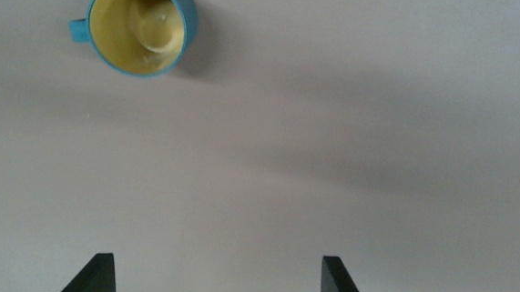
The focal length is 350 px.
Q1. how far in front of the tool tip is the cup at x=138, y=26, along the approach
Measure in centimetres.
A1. 23.3 cm

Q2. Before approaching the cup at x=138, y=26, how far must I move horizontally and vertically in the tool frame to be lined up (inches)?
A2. left: 4.0 in, then up: 5.9 in

